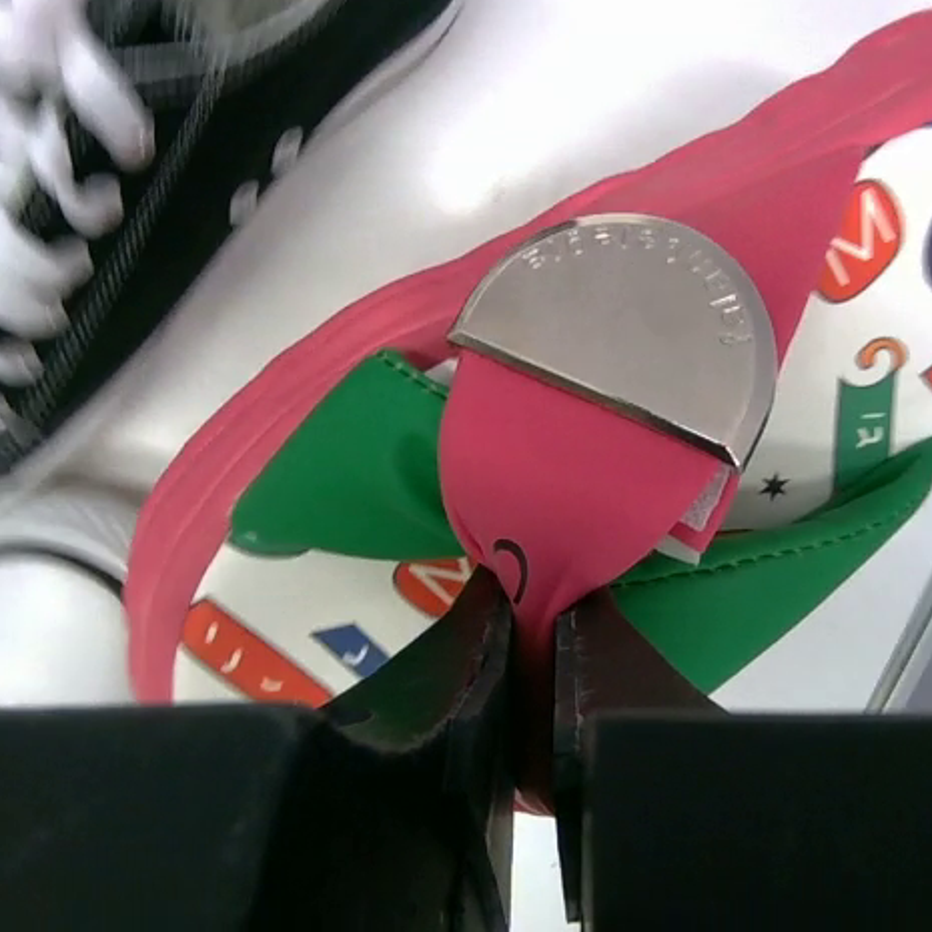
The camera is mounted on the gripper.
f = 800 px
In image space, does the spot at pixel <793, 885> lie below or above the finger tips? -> Below.
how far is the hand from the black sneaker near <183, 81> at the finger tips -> Roughly 127 millimetres.
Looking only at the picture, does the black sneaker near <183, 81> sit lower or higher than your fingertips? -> Higher.
